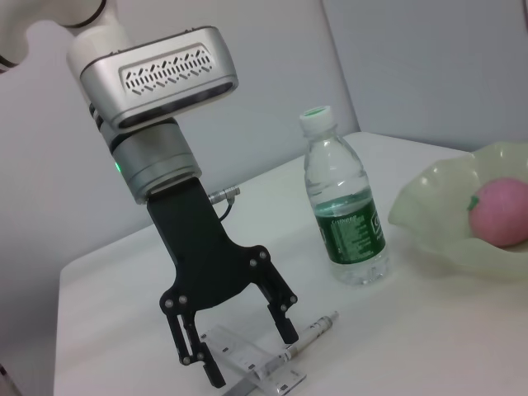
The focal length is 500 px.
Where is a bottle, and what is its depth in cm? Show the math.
Position in the image: (338, 187)
Edges: (315, 108), (365, 283)
Span in pixels = √((365 - 315)² + (283 - 108)²) = 182 px
Physical span ≈ 17.7 cm
Distance = focal length · physical span / span in pixels = 500 · 17.7 / 182 = 48.6 cm
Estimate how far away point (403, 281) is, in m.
0.477
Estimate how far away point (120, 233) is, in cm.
86.5
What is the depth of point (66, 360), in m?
0.547
